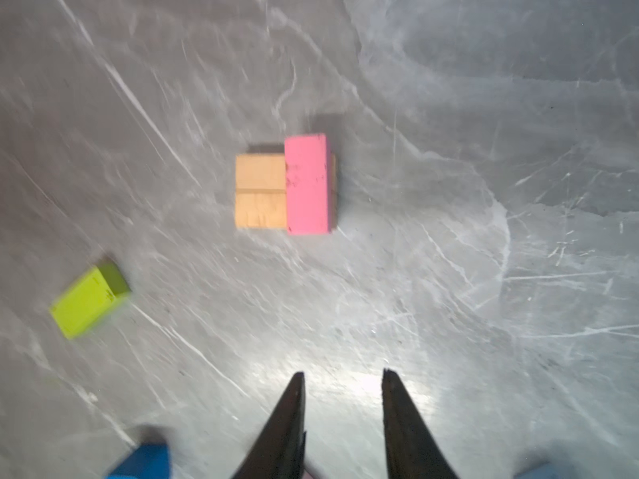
Q: Which way would a fan aimed from the pink bar @ 307,153 at the lime bar @ 99,290 push the air, left or right as seen by the camera?
A: left
Q: For someone standing across from the camera and looking straight back at it, is the lime bar @ 99,290 to the right or left of the pink bar @ 307,153?
A: right
Q: If a level laser beam moves upward across the image from its bottom, which of the lime bar @ 99,290 or the pink bar @ 307,153 does it cross first?
A: the lime bar
